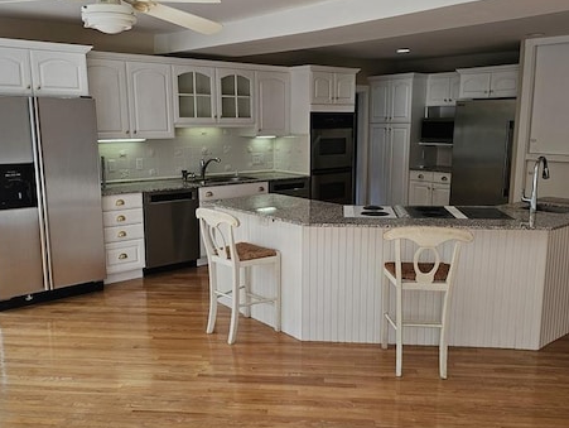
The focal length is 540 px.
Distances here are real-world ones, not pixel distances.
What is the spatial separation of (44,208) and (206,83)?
90.4 inches

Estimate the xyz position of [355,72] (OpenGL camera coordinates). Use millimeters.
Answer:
(913, 1823, -6983)

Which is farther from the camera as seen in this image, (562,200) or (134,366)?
(562,200)

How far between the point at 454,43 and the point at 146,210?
3913mm

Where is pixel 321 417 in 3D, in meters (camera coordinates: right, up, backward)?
(0.20, -1.09, -2.89)

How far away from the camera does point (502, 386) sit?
3210mm

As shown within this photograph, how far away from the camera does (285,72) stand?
671 centimetres

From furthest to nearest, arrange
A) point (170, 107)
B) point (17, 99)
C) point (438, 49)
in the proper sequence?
point (438, 49) → point (170, 107) → point (17, 99)

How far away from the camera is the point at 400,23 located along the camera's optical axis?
401cm

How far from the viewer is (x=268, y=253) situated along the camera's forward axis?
13.0 ft

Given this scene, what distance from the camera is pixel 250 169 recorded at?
693 centimetres

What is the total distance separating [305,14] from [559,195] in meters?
3.33

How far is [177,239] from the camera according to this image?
5676mm

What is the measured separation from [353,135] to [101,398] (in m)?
5.00

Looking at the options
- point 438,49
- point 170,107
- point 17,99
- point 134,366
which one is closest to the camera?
point 134,366

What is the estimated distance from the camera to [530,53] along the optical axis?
561 cm

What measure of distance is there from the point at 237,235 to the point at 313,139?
2565 millimetres

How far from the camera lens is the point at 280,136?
6.96 m

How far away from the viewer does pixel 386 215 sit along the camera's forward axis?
380cm

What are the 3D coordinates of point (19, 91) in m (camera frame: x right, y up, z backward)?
(-2.18, 1.01, -4.50)

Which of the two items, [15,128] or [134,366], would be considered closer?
[134,366]

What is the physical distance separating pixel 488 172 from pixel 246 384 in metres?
4.36

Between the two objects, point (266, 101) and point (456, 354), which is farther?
point (266, 101)
